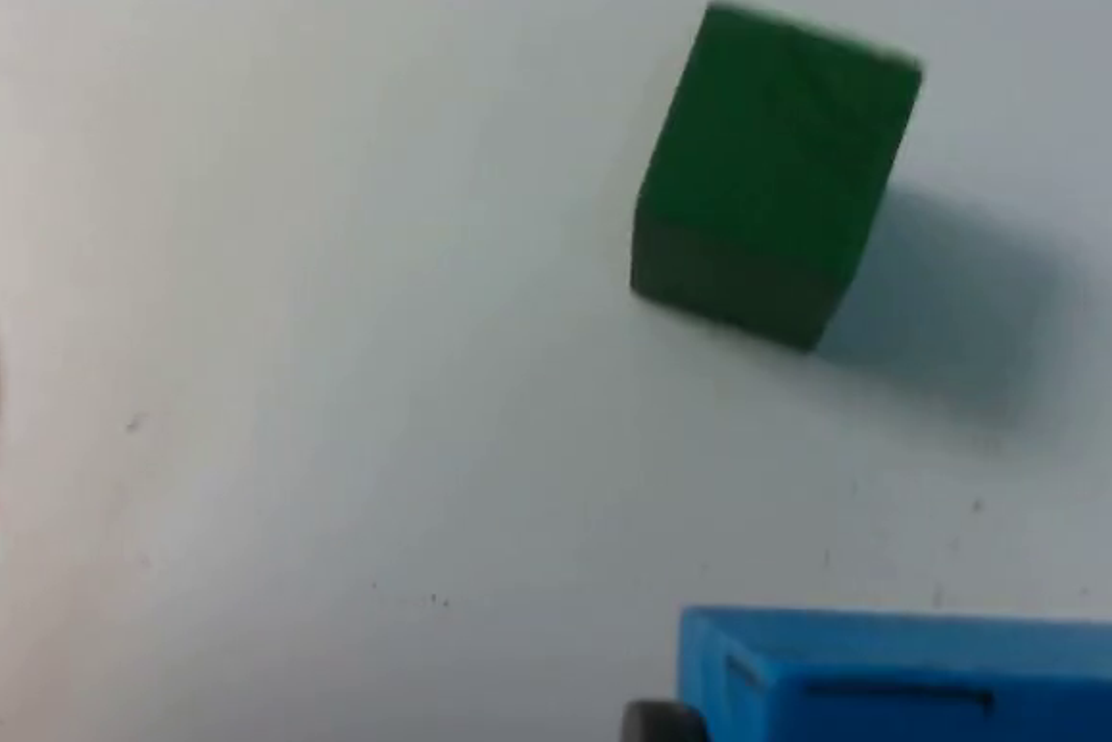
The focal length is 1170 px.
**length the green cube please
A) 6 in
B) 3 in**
B)

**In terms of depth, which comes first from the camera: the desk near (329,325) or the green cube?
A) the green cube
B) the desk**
A)

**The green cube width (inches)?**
2 in

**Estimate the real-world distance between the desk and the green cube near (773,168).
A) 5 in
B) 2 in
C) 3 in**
A)

